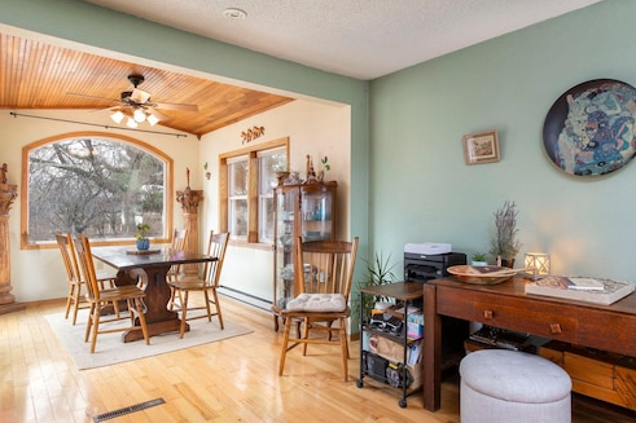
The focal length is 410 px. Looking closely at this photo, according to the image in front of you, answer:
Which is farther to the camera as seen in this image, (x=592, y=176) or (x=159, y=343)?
(x=159, y=343)

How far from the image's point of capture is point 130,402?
2.62 metres

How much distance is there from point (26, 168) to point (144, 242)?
2.14m

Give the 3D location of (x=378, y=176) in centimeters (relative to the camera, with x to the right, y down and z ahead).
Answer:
(59, -33, 387)

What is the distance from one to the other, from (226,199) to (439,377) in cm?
441

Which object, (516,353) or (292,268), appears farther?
(292,268)

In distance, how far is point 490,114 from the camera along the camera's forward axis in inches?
115

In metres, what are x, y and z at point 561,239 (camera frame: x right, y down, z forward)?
(1.57, 0.19, 2.52)

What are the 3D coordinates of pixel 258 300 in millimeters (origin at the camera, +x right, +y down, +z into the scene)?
(-767, 1174, 5332)

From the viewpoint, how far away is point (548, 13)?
2536mm

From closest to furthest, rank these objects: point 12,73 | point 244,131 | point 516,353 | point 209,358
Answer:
point 516,353 < point 209,358 < point 12,73 < point 244,131

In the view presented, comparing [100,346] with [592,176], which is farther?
[100,346]

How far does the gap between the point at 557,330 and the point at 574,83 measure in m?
1.58

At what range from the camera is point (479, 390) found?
1883mm

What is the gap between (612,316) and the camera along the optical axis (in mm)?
1707

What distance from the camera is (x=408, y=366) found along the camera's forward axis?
2.54 metres

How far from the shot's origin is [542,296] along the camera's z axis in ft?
6.44

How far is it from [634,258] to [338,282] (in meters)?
2.06

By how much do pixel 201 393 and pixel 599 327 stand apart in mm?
2359

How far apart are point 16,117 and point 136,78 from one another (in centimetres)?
230

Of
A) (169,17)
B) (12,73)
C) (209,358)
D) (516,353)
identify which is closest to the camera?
(516,353)

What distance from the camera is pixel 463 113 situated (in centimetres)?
310

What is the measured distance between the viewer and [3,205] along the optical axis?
196 inches
